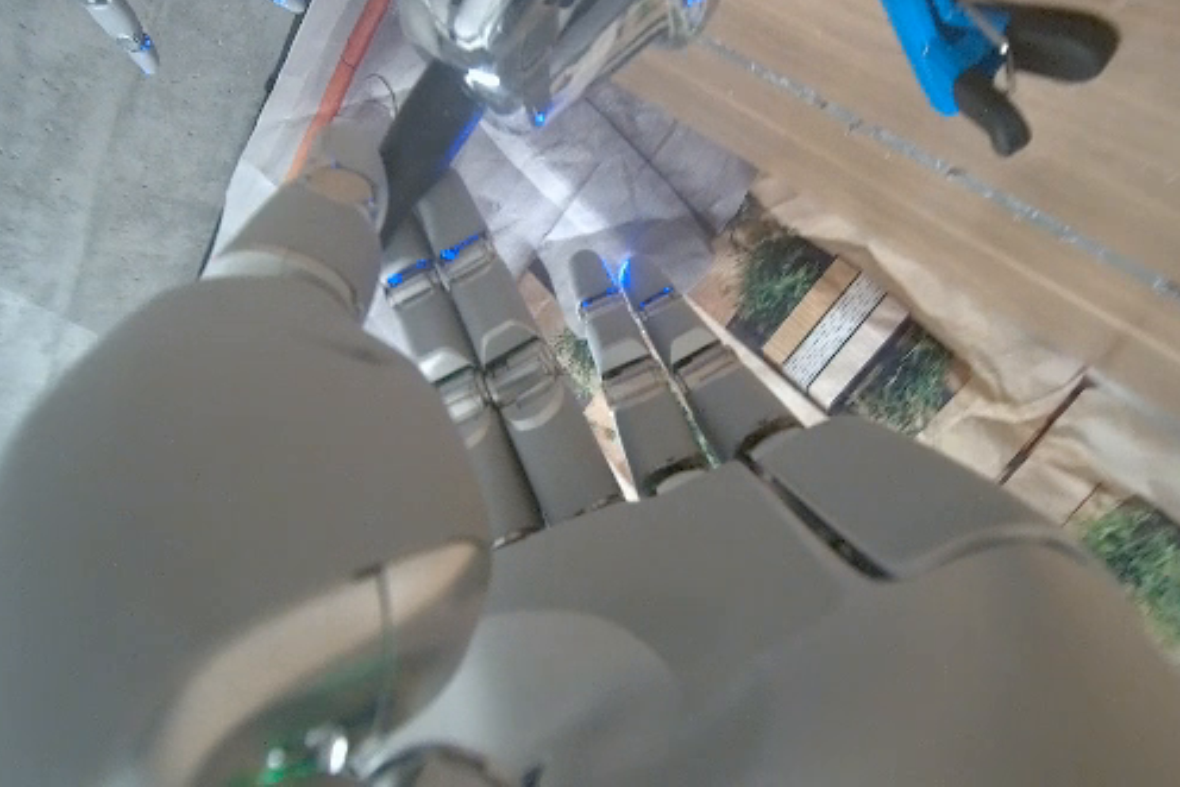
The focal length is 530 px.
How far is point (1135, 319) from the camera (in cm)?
32.3
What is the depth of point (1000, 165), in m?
0.256
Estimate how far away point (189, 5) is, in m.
0.767
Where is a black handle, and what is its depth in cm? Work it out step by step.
Location: (986, 105)
Edges: (959, 76), (1021, 146)
Size in pixels = √((1021 - 959)² + (146 - 76)²) = 94 px
Physical size ≈ 2.7 cm
Depth = focal length × physical size / size in pixels = 530 × 2.7 / 94 = 15.2 cm
